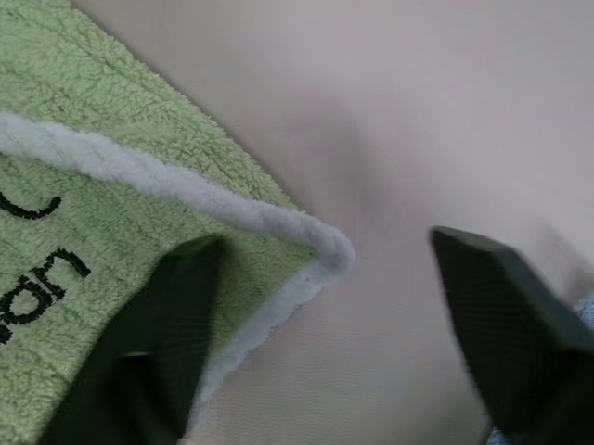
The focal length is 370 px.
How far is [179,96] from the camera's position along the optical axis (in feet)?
0.330

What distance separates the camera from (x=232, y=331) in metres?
0.108

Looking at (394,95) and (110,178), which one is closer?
(110,178)

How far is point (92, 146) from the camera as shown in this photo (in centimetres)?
8.6

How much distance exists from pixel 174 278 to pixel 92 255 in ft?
0.129

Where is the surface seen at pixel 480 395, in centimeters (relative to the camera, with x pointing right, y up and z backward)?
(3.8, -3.6, -7.4)

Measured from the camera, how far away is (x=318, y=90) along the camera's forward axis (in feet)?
0.384

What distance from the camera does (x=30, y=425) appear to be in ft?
0.311

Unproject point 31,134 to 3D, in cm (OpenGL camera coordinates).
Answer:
(-6.1, 2.1, -8.5)

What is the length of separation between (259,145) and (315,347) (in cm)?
6.3

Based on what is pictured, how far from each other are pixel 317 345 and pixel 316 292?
0.057ft

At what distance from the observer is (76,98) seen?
0.308 feet

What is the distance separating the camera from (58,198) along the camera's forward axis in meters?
0.091

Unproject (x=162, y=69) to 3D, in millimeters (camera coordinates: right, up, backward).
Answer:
(-36, 42, -100)

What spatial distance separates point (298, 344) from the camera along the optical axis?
111mm

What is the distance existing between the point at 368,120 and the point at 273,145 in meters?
0.036

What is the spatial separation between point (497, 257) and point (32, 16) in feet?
0.405

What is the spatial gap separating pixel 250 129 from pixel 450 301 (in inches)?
2.82

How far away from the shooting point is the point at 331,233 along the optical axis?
106mm
